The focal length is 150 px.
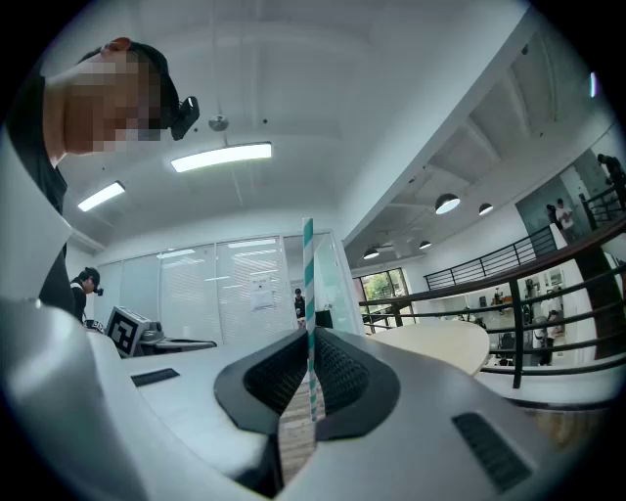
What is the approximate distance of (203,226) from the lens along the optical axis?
212.5 centimetres

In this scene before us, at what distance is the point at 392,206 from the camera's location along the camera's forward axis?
13.748 ft

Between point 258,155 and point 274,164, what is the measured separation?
1023 millimetres

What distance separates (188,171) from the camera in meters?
1.853

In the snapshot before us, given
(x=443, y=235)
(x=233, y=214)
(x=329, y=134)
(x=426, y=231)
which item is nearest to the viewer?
(x=329, y=134)

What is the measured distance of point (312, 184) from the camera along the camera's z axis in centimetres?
286.8

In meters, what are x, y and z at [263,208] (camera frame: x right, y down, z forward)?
(-0.891, -0.755, 2.459)

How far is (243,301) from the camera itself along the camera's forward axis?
1918mm

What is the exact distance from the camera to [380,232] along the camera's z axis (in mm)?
5571

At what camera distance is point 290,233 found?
94.48 inches

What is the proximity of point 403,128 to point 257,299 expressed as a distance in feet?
8.773

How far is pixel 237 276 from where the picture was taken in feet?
6.585

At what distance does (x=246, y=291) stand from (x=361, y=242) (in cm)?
445.5

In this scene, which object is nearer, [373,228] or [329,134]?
[329,134]

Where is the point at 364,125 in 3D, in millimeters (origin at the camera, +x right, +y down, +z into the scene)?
(654, -1655, 1532)

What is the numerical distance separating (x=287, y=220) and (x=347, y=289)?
153.1cm

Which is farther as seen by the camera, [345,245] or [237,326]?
[345,245]

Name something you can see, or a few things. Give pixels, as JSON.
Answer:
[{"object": "straw", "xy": [308, 283]}]
